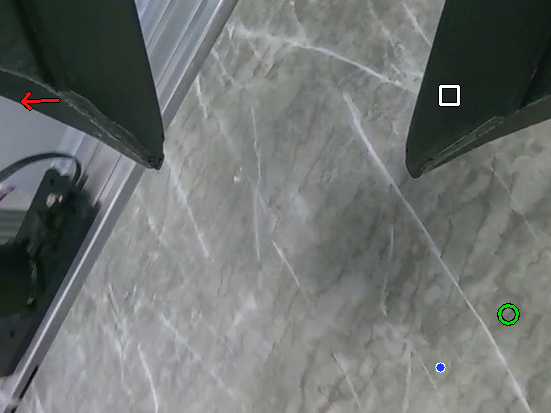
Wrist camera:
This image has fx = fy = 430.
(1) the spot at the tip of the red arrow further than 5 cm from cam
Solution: yes
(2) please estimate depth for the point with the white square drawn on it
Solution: 11.6 cm
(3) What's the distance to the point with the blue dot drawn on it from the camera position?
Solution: 20.3 cm
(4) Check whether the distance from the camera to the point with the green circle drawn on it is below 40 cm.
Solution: yes
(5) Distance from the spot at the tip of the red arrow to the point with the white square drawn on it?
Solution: 10.5 cm
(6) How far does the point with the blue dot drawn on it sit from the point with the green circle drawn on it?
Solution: 4.0 cm
